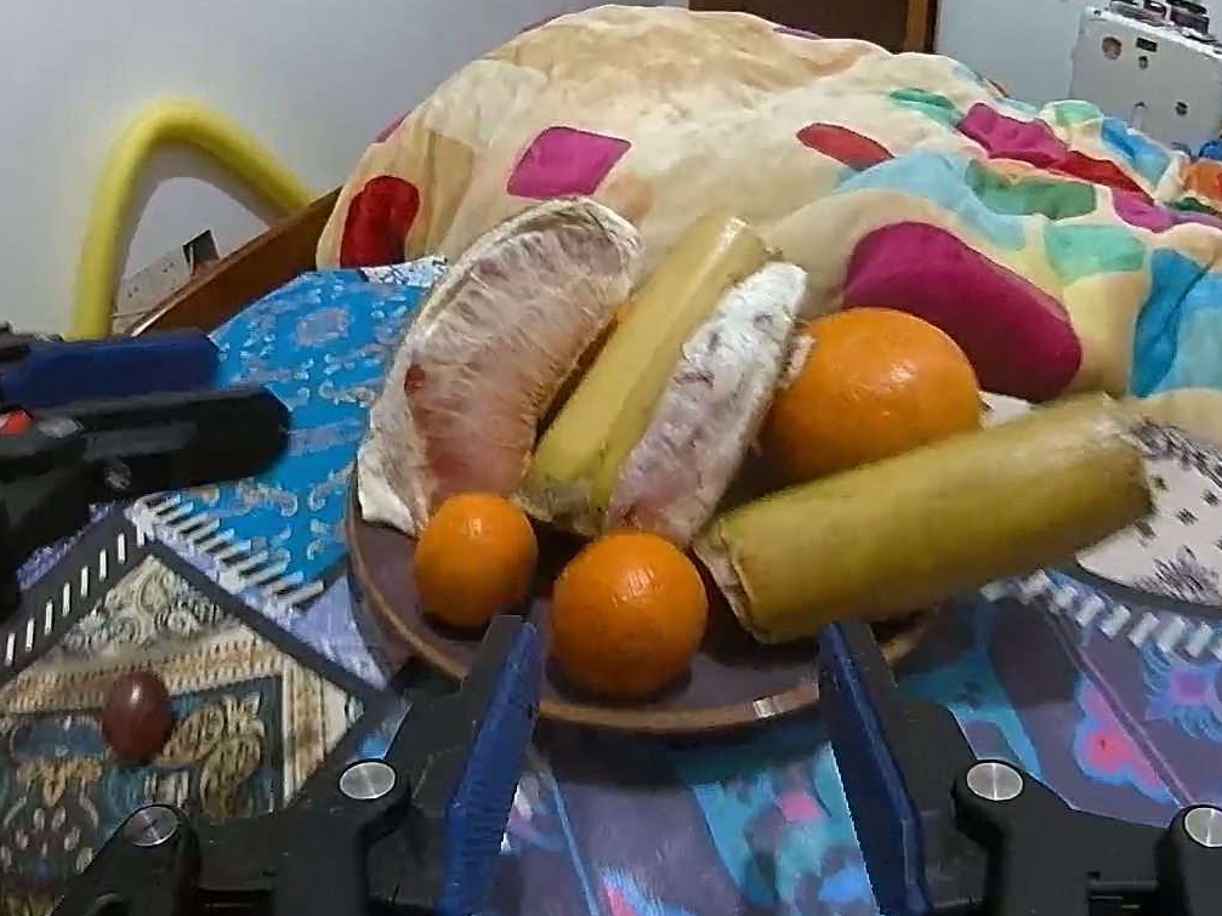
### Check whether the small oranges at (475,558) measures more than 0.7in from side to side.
yes

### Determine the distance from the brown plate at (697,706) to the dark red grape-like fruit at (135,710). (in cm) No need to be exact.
15cm

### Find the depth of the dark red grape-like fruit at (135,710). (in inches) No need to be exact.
6in

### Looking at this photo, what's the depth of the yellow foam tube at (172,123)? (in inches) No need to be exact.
38in

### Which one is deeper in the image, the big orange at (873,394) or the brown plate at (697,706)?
the big orange

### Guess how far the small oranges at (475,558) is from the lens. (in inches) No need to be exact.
7in

